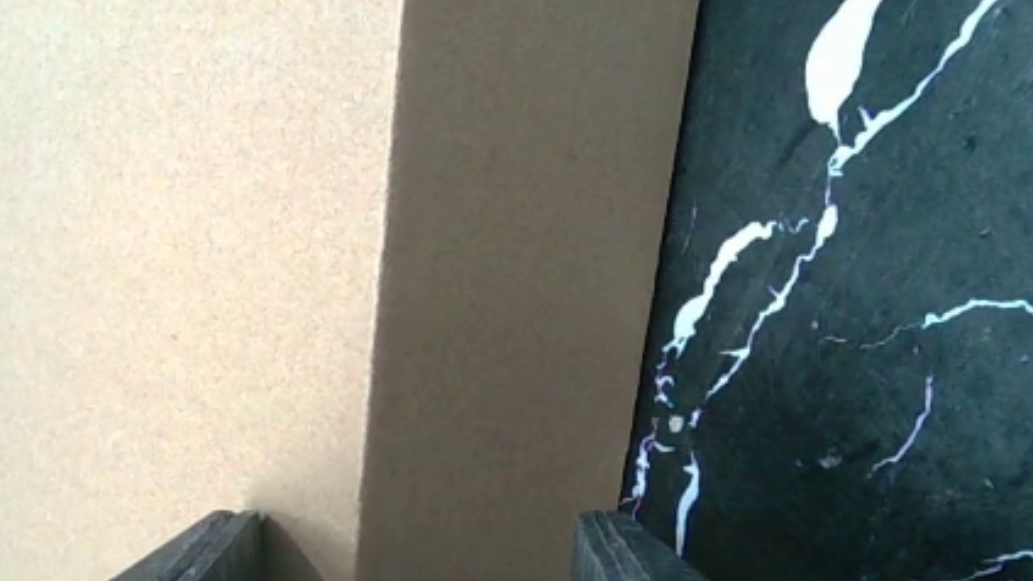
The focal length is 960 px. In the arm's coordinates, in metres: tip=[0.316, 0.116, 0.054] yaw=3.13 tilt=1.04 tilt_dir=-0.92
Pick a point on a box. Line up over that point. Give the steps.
Box: at (177, 194)
Where the gripper would land: (416, 529)
Error right in the image ≈ -0.035 m
Error up in the image ≈ 0.053 m
Image right, in the arm's axes = (cos(yaw), sin(yaw)) = (cos(3.13), sin(3.13)) = (-1.000, 0.012)
Image up, in the arm's axes = (-sin(yaw), cos(yaw)) = (-0.012, -1.000)
Move = error right * image right + error up * image up = -0.035 * (-1.000, 0.012) + 0.053 * (-0.012, -1.000) = (0.034, -0.053) m
New position = tip + move = (0.316, 0.116) + (0.034, -0.053) = (0.350, 0.063) m
Distance to move = sqrt(0.034^2 + (-0.053)^2) = 0.063 m
Lined up already (within 0.02 m)? 0.063 >= 0.02, so no
